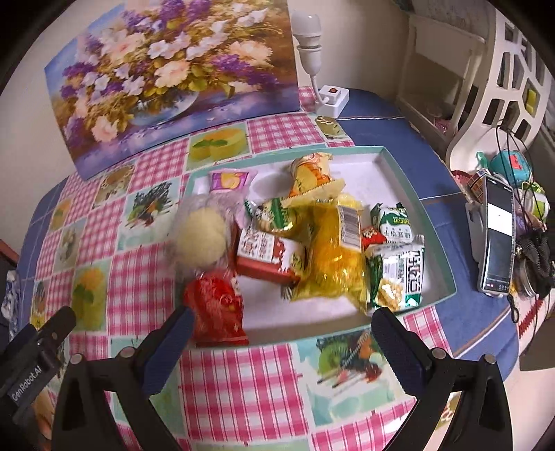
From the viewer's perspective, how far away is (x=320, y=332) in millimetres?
193

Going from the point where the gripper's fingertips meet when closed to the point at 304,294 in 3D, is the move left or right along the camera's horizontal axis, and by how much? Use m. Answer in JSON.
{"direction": "right", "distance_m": 0.020}

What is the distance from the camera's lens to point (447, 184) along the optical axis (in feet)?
0.897

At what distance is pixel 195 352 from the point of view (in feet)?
0.631

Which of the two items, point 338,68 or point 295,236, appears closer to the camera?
point 295,236

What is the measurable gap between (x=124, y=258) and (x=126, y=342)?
0.401ft

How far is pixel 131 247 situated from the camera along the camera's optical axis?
0.261m

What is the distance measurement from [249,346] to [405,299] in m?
0.151

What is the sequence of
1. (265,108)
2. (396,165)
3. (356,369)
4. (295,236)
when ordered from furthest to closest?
(265,108)
(396,165)
(295,236)
(356,369)

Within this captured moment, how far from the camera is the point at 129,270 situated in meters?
0.243

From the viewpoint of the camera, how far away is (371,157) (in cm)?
28.9

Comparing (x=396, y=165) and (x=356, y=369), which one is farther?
(x=396, y=165)

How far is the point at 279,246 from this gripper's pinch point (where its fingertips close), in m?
0.077

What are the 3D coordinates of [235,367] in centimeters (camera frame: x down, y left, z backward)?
(12.2, 4.6, -18.3)

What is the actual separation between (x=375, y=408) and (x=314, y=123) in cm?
44.4

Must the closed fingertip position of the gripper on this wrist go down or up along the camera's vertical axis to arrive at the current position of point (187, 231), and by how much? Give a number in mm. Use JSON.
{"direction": "up", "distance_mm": 48}

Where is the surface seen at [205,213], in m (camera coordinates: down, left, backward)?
(-0.028, 0.070, -0.187)

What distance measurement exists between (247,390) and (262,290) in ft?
0.346

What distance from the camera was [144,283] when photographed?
233 millimetres

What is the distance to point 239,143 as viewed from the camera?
1.120 feet

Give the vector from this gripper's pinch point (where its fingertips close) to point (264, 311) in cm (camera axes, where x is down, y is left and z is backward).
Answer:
(3.1, 1.7, -7.8)

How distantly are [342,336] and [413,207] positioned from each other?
18.5 cm

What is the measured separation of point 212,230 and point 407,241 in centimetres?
19.9

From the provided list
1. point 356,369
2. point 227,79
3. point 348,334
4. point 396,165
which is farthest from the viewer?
point 227,79

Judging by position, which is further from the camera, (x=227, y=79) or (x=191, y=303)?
(x=227, y=79)

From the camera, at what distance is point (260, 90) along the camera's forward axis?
1.115ft

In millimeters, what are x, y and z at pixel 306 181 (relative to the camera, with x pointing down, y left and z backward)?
(-65, -27, -213)
